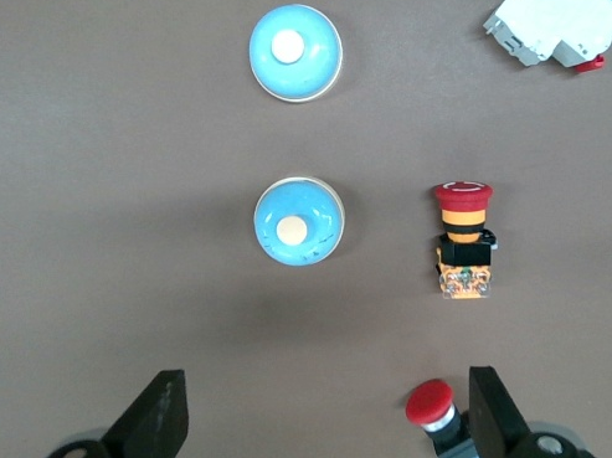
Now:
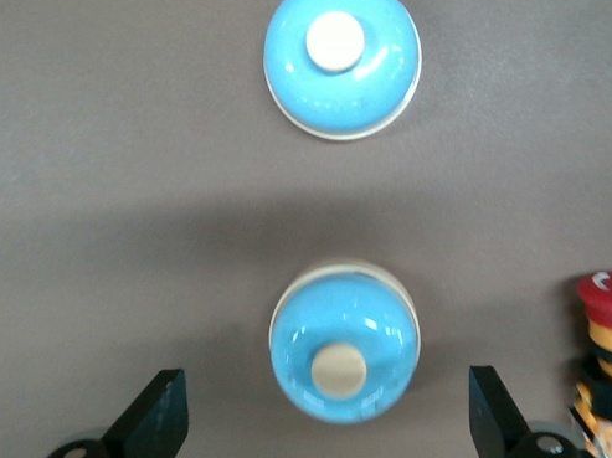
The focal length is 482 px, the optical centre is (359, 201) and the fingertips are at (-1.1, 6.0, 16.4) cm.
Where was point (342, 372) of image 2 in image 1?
[293, 231]
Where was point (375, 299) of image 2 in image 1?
[316, 195]
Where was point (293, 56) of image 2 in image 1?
[265, 53]
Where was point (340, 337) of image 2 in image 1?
[294, 213]
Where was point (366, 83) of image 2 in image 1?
[307, 69]
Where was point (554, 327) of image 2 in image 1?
[425, 216]
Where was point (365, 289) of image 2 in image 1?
[310, 189]
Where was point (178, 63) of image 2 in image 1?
[197, 55]
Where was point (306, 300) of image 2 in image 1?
[274, 194]
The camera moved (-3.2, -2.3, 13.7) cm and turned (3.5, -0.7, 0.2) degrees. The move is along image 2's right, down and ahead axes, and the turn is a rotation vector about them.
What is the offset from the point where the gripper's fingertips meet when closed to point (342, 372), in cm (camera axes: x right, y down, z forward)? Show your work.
Same point in image 1: (293, 231)
Lens distortion: small
Without the rotation = (293, 231) rotated by (-3.5, 0.7, -0.2) degrees = (299, 261)
Shift in y = 261 - 372 = -111 px
Pixels from centre = 261 - 201 = 60 px
Depth = (focal length * move down - pixels from centre * move ahead) / shift = (482 * (-2.3) - 60 * 13.7) / (-111) = (-1108.6 - 822) / (-111) = -1930.6 / (-111) = 17.4 cm
Right of the camera = (x - centre x) * depth / focal length = (342 - 359) * 17.4 / 482 = -0.6 cm
Down from the camera = (y - centre y) * depth / focal length = (372 - 201) * 17.4 / 482 = 6.2 cm
Offset = (right, down, depth) - fingertips = (-0.6, 6.2, 17.4) - (-1.1, 6.0, 16.4) = (0.5, 0.2, 1.0) cm
Would closing now pinch that exact spot? maybe
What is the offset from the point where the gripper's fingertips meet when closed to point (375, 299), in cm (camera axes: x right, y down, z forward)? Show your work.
Same point in image 1: (316, 195)
Lens distortion: small
Without the rotation = (316, 195) rotated by (-3.5, 0.7, -0.2) degrees = (322, 225)
Shift in y = 225 - 299 = -74 px
Pixels from centre = 225 - 201 = 24 px
Depth = (focal length * move down - pixels from centre * move ahead) / shift = (482 * (-2.3) - 24 * 13.7) / (-74) = (-1108.6 - 328.8) / (-74) = -1437.4 / (-74) = 19.4 cm
Right of the camera = (x - centre x) * depth / focal length = (375 - 359) * 19.4 / 482 = 0.6 cm
Down from the camera = (y - centre y) * depth / focal length = (299 - 201) * 19.4 / 482 = 3.9 cm
Offset = (right, down, depth) - fingertips = (0.6, 3.9, 19.4) - (-1.1, 6.0, 16.4) = (1.7, -2.1, 3.0) cm
Would closing now pinch that exact spot? no
